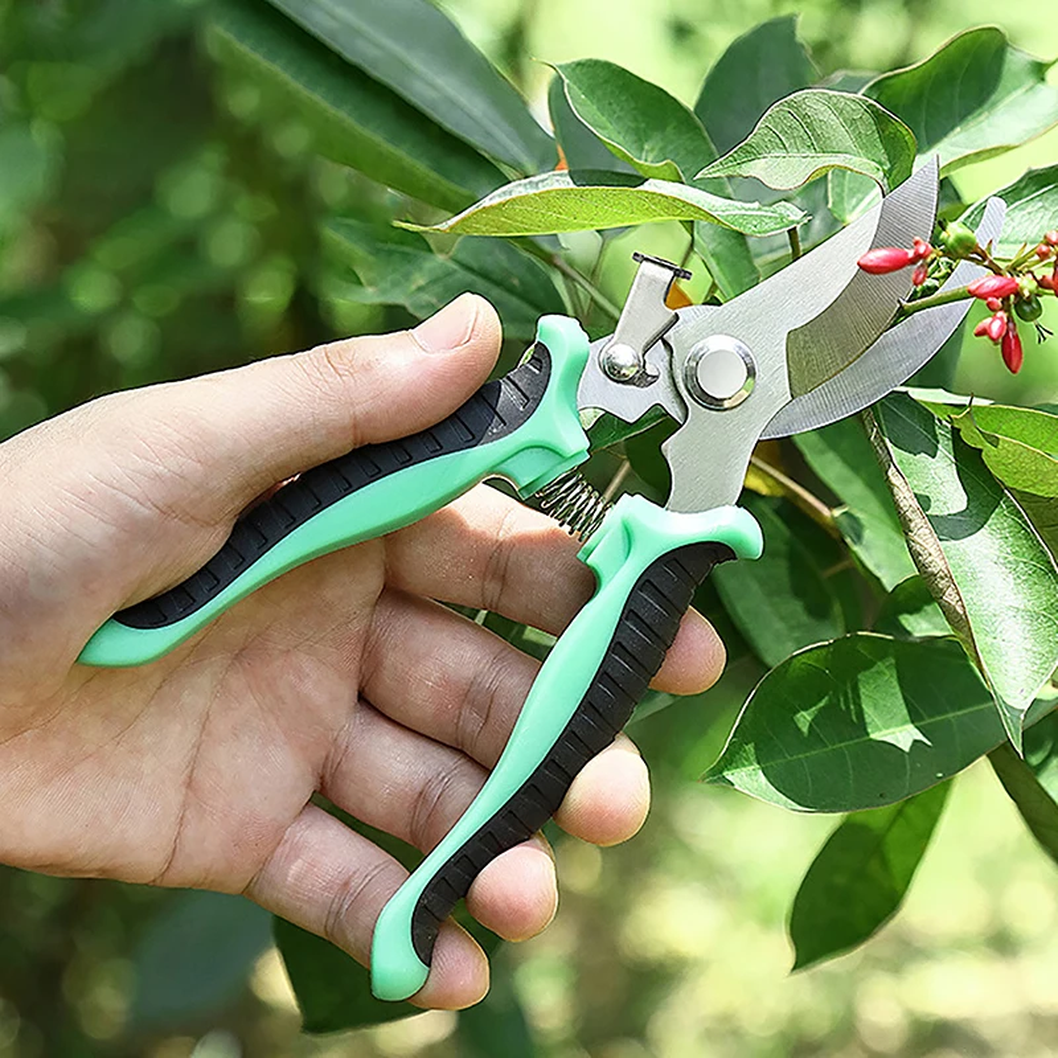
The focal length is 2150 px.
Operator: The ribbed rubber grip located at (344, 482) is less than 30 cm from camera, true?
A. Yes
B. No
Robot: B.
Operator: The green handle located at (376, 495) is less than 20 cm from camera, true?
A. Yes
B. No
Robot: B.
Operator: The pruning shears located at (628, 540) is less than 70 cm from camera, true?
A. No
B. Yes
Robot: B.
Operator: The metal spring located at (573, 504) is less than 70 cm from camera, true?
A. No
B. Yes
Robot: B.
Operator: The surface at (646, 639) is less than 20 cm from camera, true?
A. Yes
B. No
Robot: B.
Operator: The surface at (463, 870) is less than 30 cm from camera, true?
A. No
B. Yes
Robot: A.
